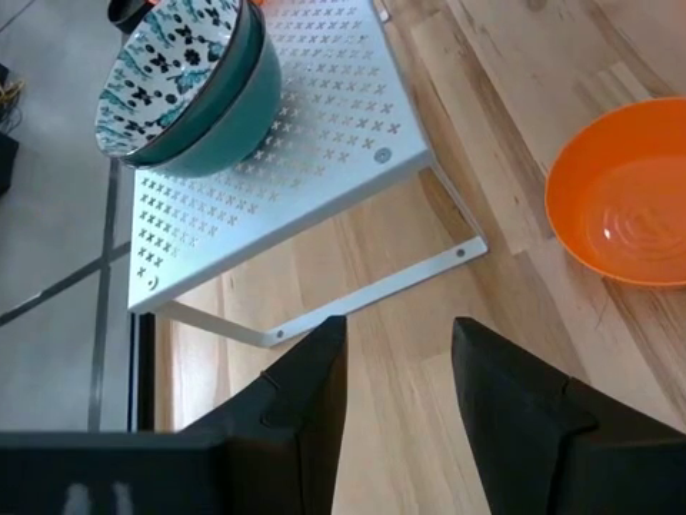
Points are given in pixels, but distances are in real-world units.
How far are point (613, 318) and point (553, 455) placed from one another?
26.0 cm

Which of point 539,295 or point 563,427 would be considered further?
point 539,295

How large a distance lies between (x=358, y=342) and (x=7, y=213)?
135.17 inches

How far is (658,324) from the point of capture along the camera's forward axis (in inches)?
10.46

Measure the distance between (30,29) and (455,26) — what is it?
5145mm

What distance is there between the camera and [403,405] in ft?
1.082

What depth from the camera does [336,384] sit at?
0.082m

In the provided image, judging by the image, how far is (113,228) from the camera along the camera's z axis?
230.2cm

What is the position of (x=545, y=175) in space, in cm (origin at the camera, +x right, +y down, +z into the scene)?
(15.2, -6.2, 34.0)

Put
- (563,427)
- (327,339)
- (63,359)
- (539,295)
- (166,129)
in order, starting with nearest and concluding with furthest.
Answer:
(563,427) → (327,339) → (166,129) → (539,295) → (63,359)

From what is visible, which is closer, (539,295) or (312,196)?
(312,196)

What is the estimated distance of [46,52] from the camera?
388.5 cm

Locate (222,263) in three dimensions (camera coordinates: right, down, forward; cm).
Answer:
(-7.2, 0.4, 27.9)

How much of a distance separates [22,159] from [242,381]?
3.640 m

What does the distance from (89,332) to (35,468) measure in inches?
91.29

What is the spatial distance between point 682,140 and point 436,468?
26.1 cm

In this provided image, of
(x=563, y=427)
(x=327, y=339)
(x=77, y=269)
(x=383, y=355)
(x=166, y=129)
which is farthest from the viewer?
(x=77, y=269)

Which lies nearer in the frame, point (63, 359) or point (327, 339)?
point (327, 339)

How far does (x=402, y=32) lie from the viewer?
48.6 centimetres

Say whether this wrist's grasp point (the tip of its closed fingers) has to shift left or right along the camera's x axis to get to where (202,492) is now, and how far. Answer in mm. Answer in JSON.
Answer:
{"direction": "left", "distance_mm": 26}

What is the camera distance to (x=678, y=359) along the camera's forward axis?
25.4 cm

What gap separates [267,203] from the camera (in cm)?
27.3

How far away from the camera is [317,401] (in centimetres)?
6.7

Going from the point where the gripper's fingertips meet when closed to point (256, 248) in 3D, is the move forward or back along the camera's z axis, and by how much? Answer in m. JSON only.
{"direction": "forward", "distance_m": 0.163}

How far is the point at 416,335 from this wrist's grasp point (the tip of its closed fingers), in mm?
243

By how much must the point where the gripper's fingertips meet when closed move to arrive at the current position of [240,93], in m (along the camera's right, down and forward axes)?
(-0.068, -0.105, 0.134)

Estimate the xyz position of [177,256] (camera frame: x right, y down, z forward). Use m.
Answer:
(-0.104, 0.000, 0.297)
